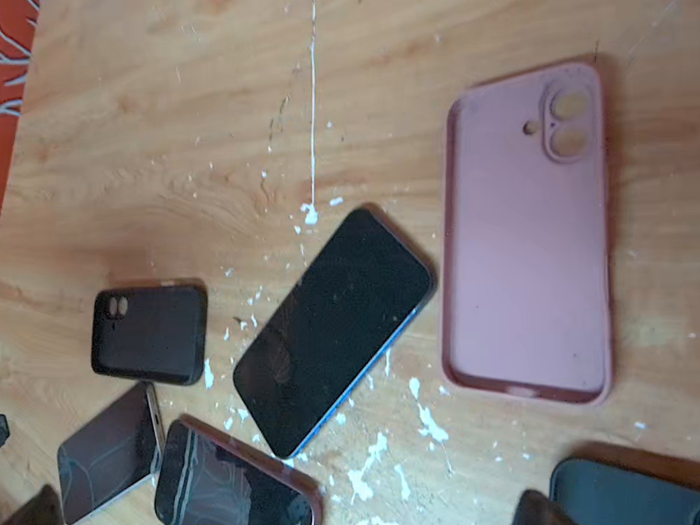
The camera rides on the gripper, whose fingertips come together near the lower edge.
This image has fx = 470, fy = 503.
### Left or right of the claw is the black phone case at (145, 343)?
left

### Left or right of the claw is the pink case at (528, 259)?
right

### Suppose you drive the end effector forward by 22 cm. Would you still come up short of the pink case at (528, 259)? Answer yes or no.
no

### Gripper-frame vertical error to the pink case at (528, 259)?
2.1 cm down

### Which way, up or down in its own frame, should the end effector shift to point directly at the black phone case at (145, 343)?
down

